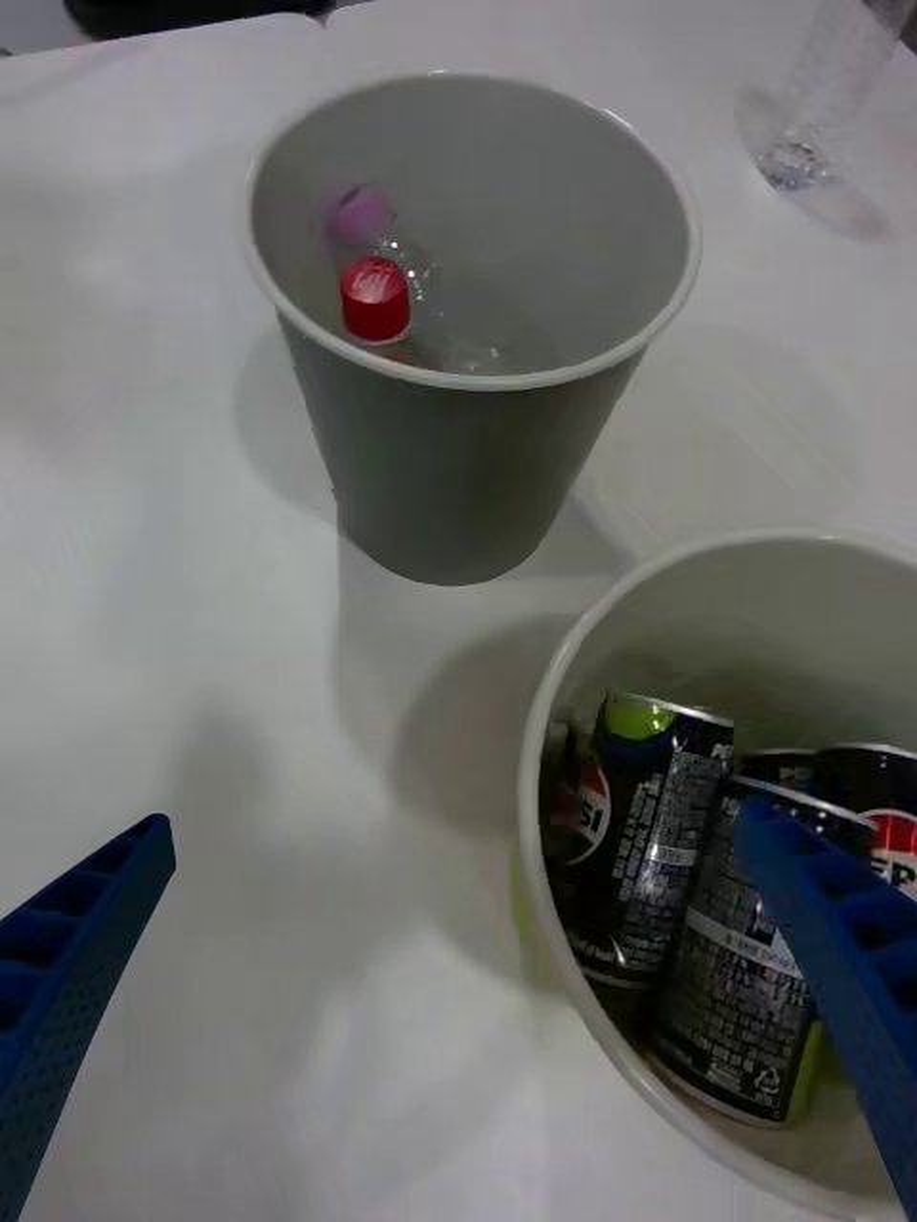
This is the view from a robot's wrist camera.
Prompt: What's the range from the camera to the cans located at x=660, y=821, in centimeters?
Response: Estimated at 27.0cm.

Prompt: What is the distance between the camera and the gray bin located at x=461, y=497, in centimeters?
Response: 38.5cm from the camera.

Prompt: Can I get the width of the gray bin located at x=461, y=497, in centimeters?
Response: Approximately 19.1cm.

